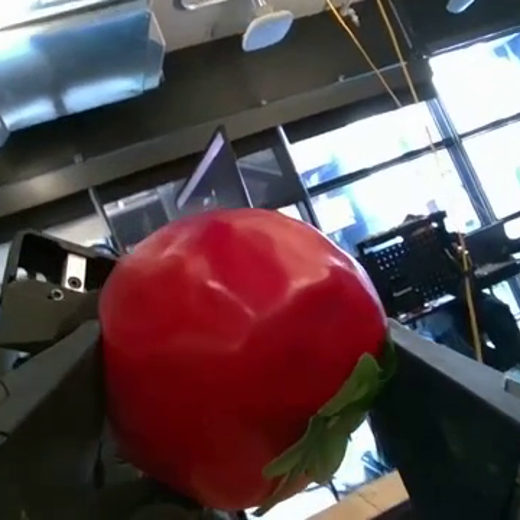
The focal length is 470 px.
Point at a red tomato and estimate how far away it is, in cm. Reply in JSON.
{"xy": [241, 312], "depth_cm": 8.5}
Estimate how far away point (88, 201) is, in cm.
341.9
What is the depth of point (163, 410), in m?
0.087
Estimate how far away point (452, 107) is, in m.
4.190
